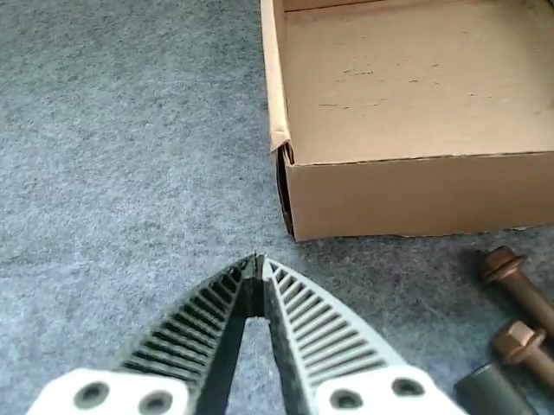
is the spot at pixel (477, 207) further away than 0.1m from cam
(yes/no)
Yes.
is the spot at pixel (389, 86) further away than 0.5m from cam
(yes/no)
No.
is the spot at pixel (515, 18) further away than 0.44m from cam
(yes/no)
No.
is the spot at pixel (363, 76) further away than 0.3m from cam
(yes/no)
No.
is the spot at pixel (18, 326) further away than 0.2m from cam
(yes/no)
No.
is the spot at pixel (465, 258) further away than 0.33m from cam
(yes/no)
No.
